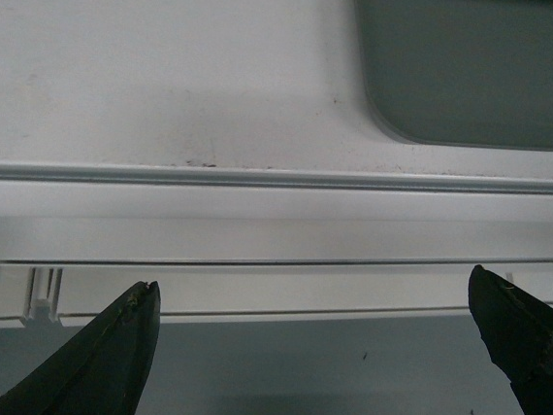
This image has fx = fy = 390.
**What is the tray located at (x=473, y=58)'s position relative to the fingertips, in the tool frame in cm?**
11.6 centimeters to the right; 2.2 centimeters up; 18.5 centimeters forward

